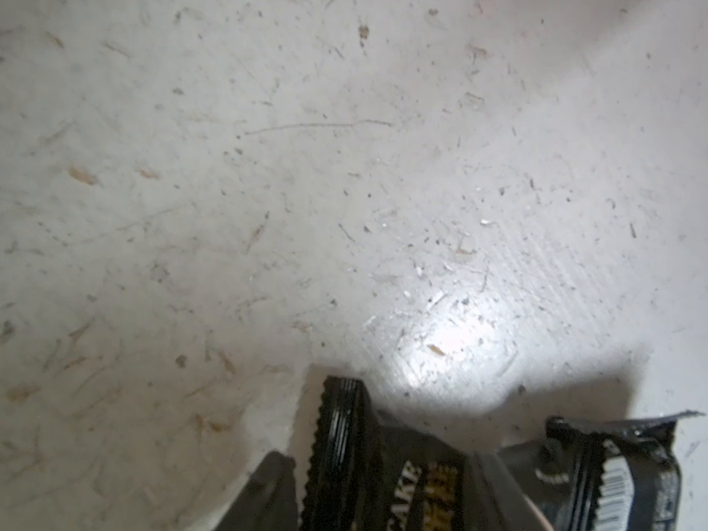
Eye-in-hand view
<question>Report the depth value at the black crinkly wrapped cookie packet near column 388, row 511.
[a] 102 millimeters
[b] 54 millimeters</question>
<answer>[a] 102 millimeters</answer>
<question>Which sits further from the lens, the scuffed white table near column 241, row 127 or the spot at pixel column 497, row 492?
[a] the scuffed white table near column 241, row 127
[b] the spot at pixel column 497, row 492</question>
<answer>[a] the scuffed white table near column 241, row 127</answer>
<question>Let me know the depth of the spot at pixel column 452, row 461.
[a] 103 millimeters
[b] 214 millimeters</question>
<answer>[a] 103 millimeters</answer>
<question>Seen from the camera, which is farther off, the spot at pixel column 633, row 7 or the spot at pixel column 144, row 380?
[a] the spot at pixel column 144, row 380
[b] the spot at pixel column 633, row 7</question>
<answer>[b] the spot at pixel column 633, row 7</answer>
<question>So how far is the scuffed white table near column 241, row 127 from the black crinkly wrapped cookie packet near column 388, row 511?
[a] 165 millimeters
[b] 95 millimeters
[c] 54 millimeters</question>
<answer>[b] 95 millimeters</answer>
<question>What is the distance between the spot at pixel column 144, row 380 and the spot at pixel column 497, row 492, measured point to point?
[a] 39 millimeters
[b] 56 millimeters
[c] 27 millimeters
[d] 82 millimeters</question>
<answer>[d] 82 millimeters</answer>
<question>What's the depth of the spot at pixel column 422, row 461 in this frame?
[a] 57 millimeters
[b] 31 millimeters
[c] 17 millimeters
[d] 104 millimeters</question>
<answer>[d] 104 millimeters</answer>
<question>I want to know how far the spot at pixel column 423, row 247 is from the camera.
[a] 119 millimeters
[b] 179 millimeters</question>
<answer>[a] 119 millimeters</answer>
